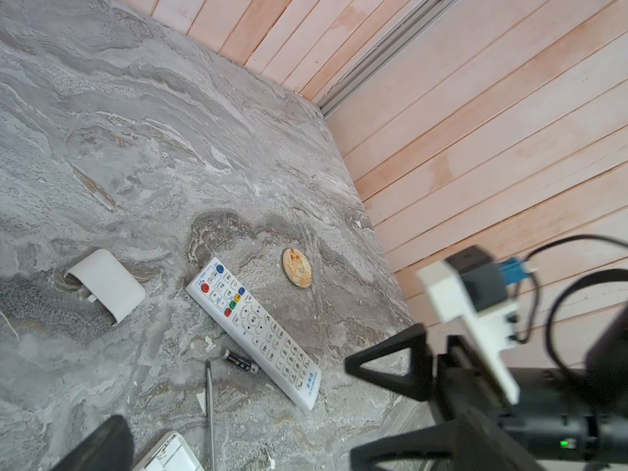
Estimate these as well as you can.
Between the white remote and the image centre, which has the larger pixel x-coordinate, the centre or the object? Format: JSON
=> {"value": "the centre"}
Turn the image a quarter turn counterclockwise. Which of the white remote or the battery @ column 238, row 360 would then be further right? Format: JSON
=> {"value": "the battery"}
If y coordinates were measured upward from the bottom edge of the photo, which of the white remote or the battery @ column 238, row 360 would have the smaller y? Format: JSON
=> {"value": "the battery"}
